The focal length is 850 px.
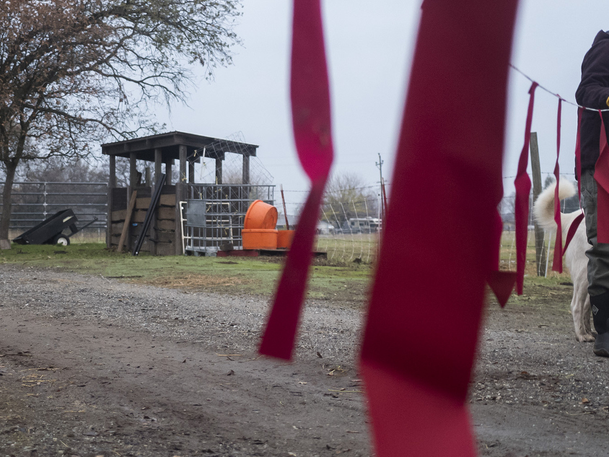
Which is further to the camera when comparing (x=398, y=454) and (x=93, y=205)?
(x=93, y=205)

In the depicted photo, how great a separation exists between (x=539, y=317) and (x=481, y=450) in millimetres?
4365

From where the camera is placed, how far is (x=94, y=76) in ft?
62.7

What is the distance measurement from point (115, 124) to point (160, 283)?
11.0m

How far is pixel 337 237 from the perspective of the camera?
16335mm

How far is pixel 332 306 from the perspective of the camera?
7.24 metres

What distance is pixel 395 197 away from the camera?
0.99 meters

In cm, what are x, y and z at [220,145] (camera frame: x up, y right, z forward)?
(191, -191, 1927)

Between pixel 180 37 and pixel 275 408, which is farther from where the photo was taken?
pixel 180 37

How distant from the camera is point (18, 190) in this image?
23.2 meters

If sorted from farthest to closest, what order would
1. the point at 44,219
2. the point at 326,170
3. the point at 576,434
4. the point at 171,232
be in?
the point at 44,219, the point at 171,232, the point at 576,434, the point at 326,170

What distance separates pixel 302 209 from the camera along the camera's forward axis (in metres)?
1.18

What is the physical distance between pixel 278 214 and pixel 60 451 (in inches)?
582

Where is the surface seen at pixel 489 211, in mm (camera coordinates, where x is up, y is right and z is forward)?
(21, 211, 982)

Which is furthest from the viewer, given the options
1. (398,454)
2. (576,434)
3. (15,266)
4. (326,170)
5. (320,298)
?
(15,266)

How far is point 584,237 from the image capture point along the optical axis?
19.0 ft

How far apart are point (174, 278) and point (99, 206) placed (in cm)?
1482

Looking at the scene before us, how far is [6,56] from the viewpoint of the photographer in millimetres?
18347

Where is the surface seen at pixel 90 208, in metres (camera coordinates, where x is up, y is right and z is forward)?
(0.62, -6.17, 24.52)

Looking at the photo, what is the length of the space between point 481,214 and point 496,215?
74 mm

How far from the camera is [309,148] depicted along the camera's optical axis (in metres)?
1.24

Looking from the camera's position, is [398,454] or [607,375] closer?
[398,454]

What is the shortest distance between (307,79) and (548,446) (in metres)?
1.86
